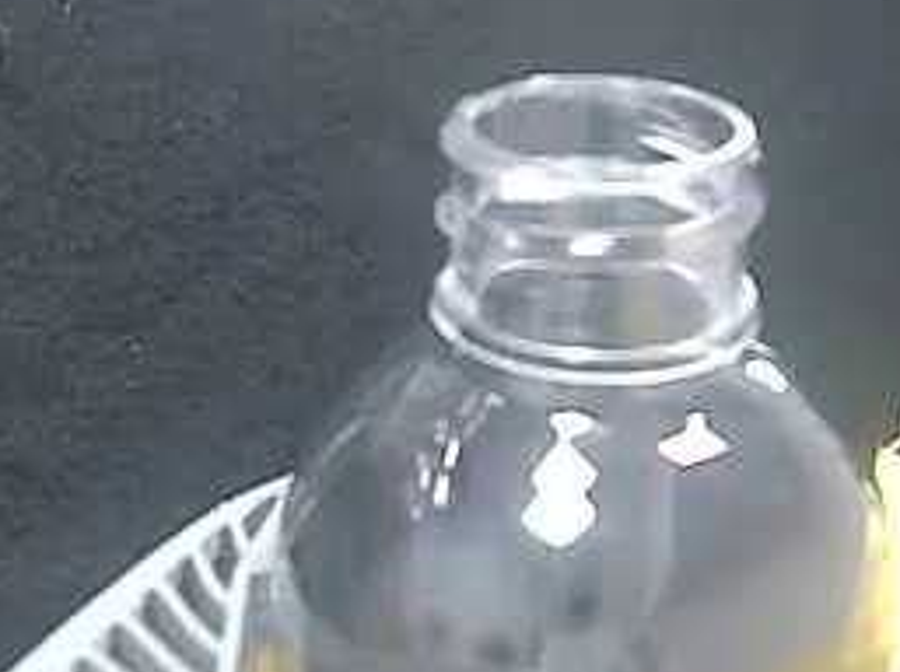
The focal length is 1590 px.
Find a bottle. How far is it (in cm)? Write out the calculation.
Position in the image: (576, 579)
Opposite edges: (274, 598), (870, 598)
Size in the image = 870 - 274 = 596 px
Real size ~ 4.0 cm
Depth = focal length * real size / size in the image = 1590 * 4.0 / 596 = 10.7 cm
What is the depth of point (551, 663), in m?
0.098
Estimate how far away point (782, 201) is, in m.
0.372
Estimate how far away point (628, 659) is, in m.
0.098
